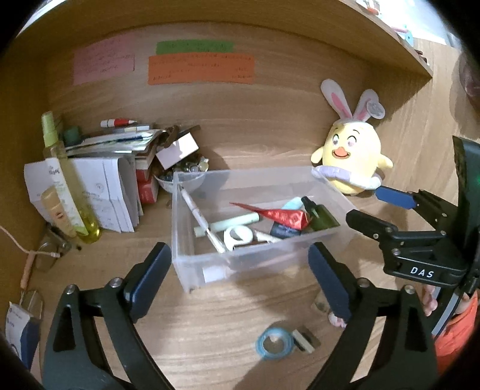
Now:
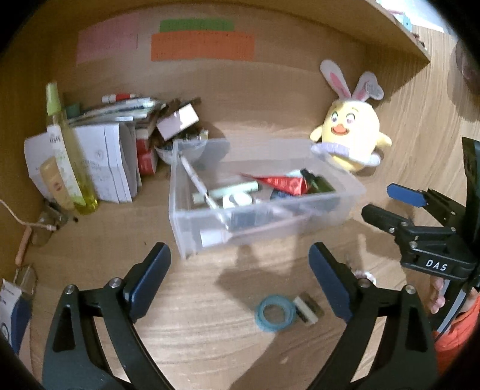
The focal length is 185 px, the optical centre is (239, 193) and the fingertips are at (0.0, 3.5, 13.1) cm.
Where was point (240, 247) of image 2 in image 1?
[241, 282]
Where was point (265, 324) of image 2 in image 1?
[265, 353]
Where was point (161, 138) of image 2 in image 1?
[161, 167]
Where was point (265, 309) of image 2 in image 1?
[265, 339]
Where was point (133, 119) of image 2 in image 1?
[132, 151]
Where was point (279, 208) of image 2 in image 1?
[279, 243]
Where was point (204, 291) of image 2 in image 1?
[207, 323]
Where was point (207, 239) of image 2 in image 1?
[209, 274]
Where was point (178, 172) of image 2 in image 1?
[179, 203]
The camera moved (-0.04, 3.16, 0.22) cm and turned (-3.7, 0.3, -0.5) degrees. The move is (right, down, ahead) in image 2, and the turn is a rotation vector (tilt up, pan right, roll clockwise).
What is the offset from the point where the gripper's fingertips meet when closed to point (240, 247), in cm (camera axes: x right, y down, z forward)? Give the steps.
Match in image 1: (241, 282)
Lens distortion: too large to triangulate
Depth ≈ 22.6 cm
Right of the camera ≈ 0.1 cm
Down from the camera ≈ 6.8 cm
From the fingertips = (right, down, depth) - fingertips = (0.1, 6.8, 22.6) - (0.0, 3.5, 13.1) = (0.1, 3.3, 9.5) cm
Between the fingers? no
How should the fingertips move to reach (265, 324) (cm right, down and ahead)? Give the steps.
Match in image 1: (265, 353)
Lens distortion: too large to triangulate
Depth ≈ 13.9 cm
Right of the camera ≈ 2.4 cm
Down from the camera ≈ 12.1 cm
From the fingertips = (right, down, depth) - fingertips = (2.4, 12.1, 13.9) - (0.0, 3.5, 13.1) = (2.4, 8.6, 0.8) cm
Between the fingers? no
